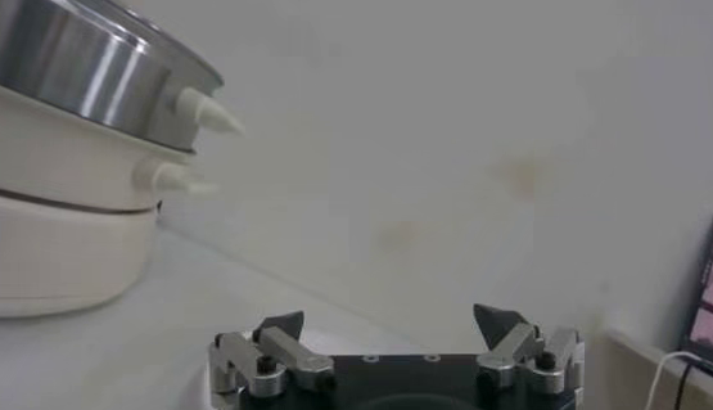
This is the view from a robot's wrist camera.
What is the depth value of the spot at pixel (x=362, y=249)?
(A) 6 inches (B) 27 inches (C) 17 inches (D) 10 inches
B
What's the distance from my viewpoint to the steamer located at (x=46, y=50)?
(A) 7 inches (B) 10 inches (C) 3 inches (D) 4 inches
B
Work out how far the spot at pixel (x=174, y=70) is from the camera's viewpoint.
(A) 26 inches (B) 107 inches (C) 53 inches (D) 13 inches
D
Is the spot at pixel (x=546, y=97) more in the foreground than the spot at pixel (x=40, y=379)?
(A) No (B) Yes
A
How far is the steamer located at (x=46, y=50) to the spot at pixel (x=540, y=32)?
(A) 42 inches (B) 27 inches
B
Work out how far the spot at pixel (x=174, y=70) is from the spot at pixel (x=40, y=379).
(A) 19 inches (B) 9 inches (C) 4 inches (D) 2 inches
B
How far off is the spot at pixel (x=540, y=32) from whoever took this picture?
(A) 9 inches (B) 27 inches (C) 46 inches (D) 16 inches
B
